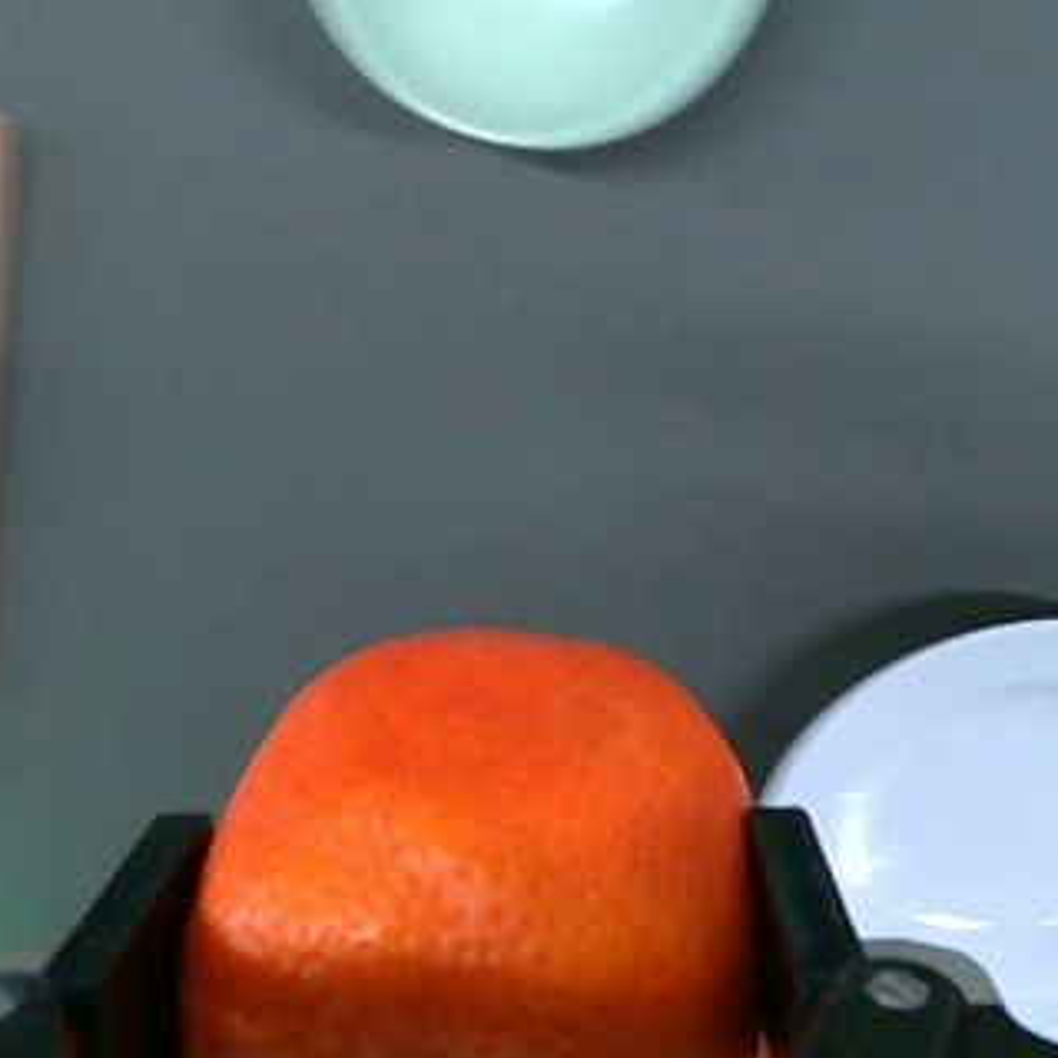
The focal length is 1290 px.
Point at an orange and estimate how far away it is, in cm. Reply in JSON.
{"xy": [469, 993], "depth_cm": 12.4}
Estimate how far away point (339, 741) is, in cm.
14.0
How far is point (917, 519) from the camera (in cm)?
49.5
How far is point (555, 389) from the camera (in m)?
0.475
